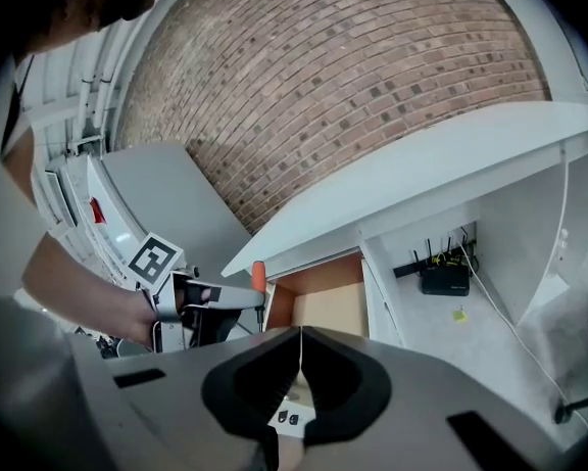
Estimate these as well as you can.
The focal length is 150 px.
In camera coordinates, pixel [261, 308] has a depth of 20.7 cm.
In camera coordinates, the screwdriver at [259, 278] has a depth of 23.0 cm.
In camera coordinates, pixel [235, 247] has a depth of 86.8 cm.
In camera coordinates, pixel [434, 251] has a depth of 67.5 cm.
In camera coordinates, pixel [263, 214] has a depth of 97.5 cm.
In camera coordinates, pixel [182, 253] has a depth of 17.4 cm.
